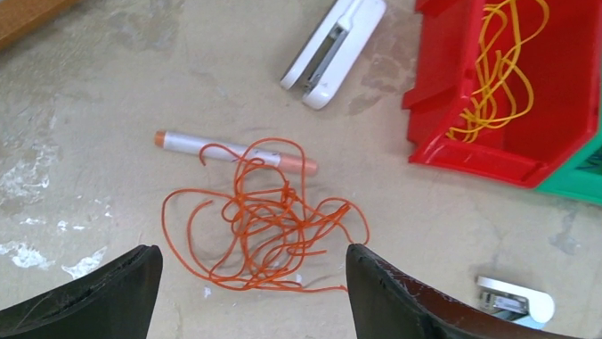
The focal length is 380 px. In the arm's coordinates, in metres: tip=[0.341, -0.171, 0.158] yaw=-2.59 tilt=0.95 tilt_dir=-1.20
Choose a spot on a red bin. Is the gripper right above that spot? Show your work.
Red bin: pixel (556, 55)
Spot straight below the gripper: (214, 239)
Offset right in the picture: about 0.272 m
Offset up in the picture: about 0.150 m
Picture right, in the arm's axes = (cos(yaw), sin(yaw)) = (cos(-2.59), sin(-2.59)) = (-0.852, -0.524)
Picture up, in the arm's axes = (-sin(yaw), cos(yaw)) = (0.524, -0.852)
Move = offset right * picture right + offset up * picture up = 0.272 * (-0.852, -0.524) + 0.150 * (0.524, -0.852) = (-0.153, -0.270) m
Goal = tip + move = (0.341, -0.171) + (-0.153, -0.270) = (0.188, -0.441) m
Length of the move = sqrt((-0.153)^2 + (-0.270)^2) = 0.310 m
Lined up (within 0.02 m)? 0.310 >= 0.02, so no
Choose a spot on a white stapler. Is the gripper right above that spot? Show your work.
White stapler: pixel (325, 60)
Spot straight below the gripper: (214, 239)
Offset right in the picture: about 0.079 m
Offset up in the picture: about 0.136 m
Picture right, in the arm's axes = (cos(yaw), sin(yaw)) = (cos(-2.59), sin(-2.59)) = (-0.852, -0.524)
Picture up, in the arm's axes = (-sin(yaw), cos(yaw)) = (0.524, -0.852)
Move = offset right * picture right + offset up * picture up = 0.079 * (-0.852, -0.524) + 0.136 * (0.524, -0.852) = (0.004, -0.157) m
Goal = tip + move = (0.341, -0.171) + (0.004, -0.157) = (0.345, -0.328) m
Length of the move = sqrt(0.004^2 + (-0.157)^2) = 0.157 m
Lined up (within 0.02 m)? 0.157 >= 0.02, so no
